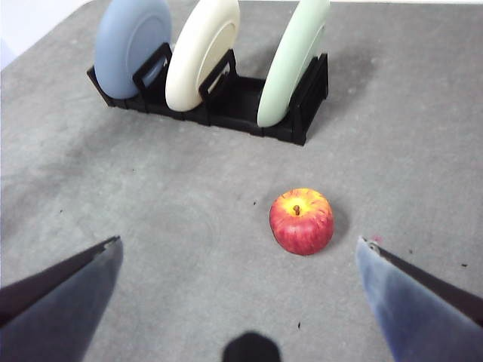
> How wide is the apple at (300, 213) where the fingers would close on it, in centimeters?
Maybe 6.8 cm.
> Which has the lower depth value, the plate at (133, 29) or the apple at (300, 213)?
the apple
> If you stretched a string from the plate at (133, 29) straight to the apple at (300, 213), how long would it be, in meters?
Around 0.375 m.
